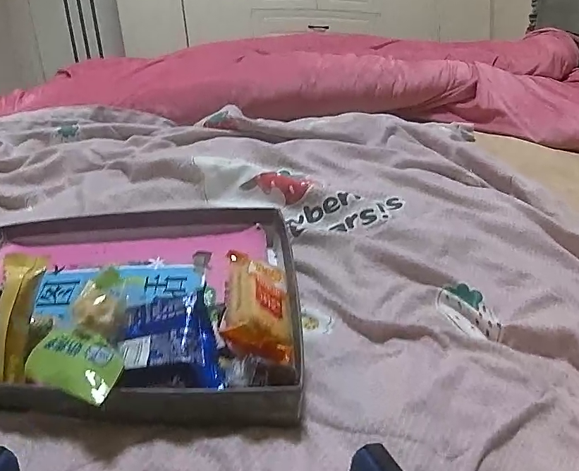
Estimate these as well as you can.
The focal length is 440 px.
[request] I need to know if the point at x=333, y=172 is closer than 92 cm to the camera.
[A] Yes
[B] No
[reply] [A]
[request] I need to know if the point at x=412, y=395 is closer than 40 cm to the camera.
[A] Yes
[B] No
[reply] [A]
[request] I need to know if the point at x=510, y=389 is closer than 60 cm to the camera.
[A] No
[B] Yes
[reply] [B]
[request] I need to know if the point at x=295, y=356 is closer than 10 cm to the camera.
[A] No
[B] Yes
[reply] [A]
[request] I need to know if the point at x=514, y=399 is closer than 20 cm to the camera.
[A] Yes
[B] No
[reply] [B]
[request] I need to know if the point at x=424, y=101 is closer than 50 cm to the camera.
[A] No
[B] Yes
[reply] [A]
